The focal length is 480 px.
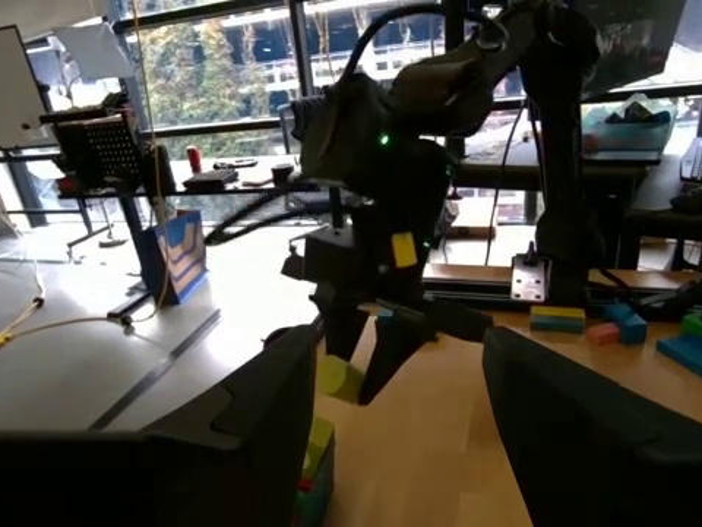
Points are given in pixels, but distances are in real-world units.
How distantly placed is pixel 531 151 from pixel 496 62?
78.6 centimetres

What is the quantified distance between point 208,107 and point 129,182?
1567mm

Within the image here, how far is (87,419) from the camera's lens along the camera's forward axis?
198.0 centimetres

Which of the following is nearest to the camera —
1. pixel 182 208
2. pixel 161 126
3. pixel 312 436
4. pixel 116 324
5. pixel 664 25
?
pixel 312 436

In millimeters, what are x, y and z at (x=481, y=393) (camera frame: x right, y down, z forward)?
(162, 160, 586)

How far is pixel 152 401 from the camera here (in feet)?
6.764

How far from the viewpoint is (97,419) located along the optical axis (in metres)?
1.973

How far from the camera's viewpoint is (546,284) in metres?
0.780

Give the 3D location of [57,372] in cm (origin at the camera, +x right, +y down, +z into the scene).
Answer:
(-147.5, 54.8, 233.7)

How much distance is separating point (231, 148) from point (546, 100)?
347.6 centimetres

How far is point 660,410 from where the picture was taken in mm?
65

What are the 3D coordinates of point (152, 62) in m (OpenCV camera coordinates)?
(-1.539, -1.560, 3.643)

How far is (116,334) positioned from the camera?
2632mm

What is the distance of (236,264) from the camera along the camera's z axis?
3447 millimetres

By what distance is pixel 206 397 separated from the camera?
0.068m

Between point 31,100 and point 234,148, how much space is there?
1535 mm

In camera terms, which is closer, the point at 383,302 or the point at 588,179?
the point at 383,302

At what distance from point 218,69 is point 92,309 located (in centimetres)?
196.5

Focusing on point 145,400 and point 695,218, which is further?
point 145,400

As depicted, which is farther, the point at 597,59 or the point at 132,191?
the point at 132,191

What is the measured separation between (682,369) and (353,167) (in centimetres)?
53.3

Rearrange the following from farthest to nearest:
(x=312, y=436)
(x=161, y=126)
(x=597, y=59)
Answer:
1. (x=161, y=126)
2. (x=597, y=59)
3. (x=312, y=436)

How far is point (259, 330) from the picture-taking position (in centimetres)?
256.0
